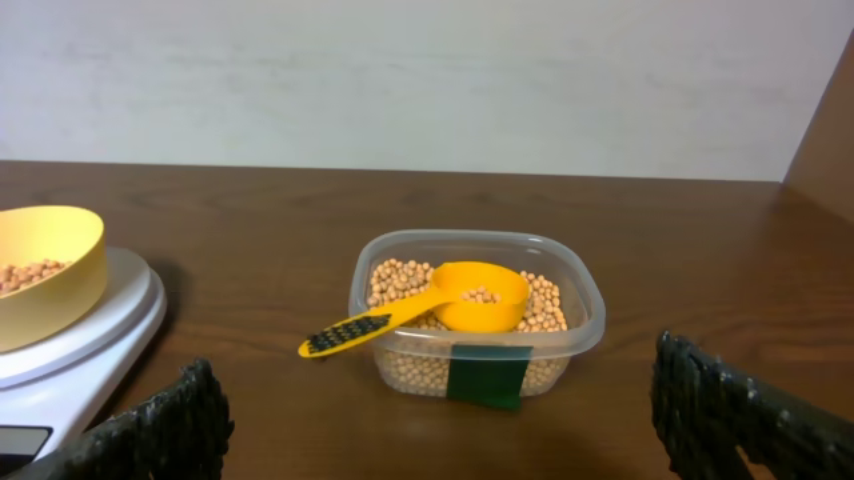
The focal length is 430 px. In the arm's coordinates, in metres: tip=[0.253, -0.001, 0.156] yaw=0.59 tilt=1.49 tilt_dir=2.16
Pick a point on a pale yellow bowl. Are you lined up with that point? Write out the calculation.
Pale yellow bowl: at (46, 232)
Going straight down, the gripper lands: below the image
Error right in the image ≈ -0.278 m
Error up in the image ≈ 0.212 m
Image right, in the arm's axes = (cos(yaw), sin(yaw)) = (cos(0.59), sin(0.59)) = (0.831, 0.556)
Image up, in the arm's axes = (-sin(yaw), cos(yaw)) = (-0.556, 0.831)
Move = error right * image right + error up * image up = -0.278 * (0.831, 0.556) + 0.212 * (-0.556, 0.831) = (-0.349, 0.022) m
Goal = tip + move = (0.253, -0.001) + (-0.349, 0.022) = (-0.096, 0.021) m
Distance to move = sqrt((-0.349)^2 + 0.022^2) = 0.350 m
Lined up (within 0.02 m)? 0.350 >= 0.02, so no
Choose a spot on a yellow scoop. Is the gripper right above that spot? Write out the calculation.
Yellow scoop: at (458, 278)
Going straight down, the gripper lands: below the image
Error right in the image ≈ 0.030 m
Error up in the image ≈ 0.192 m
Image right, in the arm's axes = (cos(yaw), sin(yaw)) = (cos(0.59), sin(0.59)) = (0.831, 0.556)
Image up, in the arm's axes = (-sin(yaw), cos(yaw)) = (-0.556, 0.831)
Move = error right * image right + error up * image up = 0.030 * (0.831, 0.556) + 0.192 * (-0.556, 0.831) = (-0.082, 0.176) m
Goal = tip + move = (0.253, -0.001) + (-0.082, 0.176) = (0.171, 0.175) m
Distance to move = sqrt((-0.082)^2 + 0.176^2) = 0.194 m
Lined up (within 0.02 m)? 0.194 >= 0.02, so no
